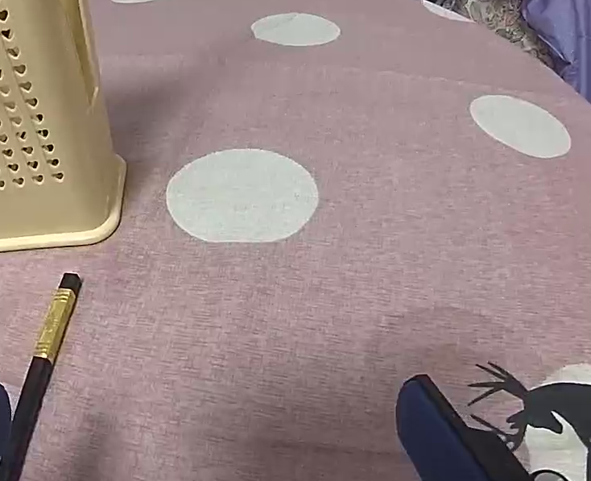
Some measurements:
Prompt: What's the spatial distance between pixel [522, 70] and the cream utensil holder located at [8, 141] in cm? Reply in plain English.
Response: approx 35.0 cm

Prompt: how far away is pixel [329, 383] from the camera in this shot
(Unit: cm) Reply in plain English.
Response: Close to 16.6 cm.

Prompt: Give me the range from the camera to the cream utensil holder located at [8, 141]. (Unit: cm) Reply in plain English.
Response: Estimated at 16.2 cm.

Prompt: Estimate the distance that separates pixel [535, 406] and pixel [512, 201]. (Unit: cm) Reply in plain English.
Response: approx 11.1 cm

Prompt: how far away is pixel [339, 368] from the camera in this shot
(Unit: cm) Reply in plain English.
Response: Depth: 17.0 cm.

